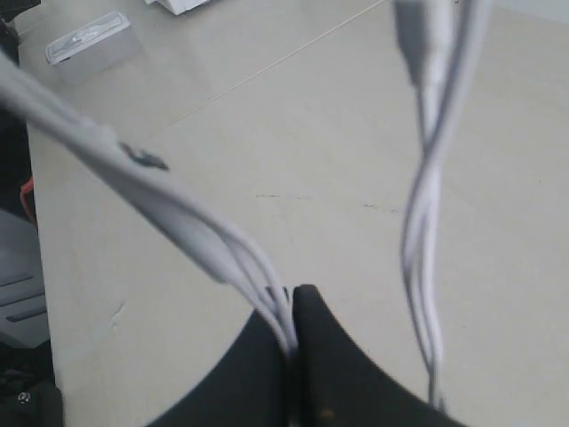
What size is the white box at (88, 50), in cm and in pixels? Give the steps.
True span ~ 17.3 cm
Opposite edges: (55, 67), (131, 28)
Apparent span = sqrt((131 - 55)**2 + (67 - 28)**2) = 85 px
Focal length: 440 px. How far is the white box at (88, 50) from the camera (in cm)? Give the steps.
Depth = focal length * true span / apparent span = 440 * 17.3 / 85 = 89.6 cm
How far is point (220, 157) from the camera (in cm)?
59.1
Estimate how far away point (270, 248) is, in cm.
45.1
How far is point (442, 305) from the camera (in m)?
0.353
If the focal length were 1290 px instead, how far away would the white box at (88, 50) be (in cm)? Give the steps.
Depth = focal length * true span / apparent span = 1290 * 17.3 / 85 = 262.6 cm
